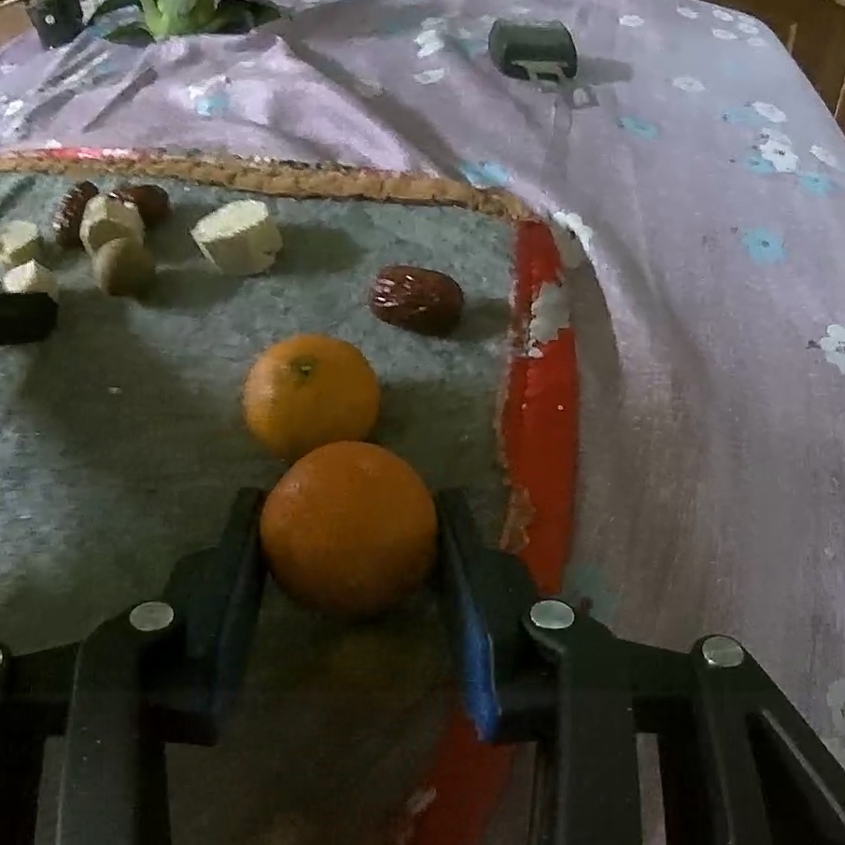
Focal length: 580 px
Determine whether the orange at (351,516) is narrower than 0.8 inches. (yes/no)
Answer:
no
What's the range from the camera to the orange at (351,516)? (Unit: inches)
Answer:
3.9 inches
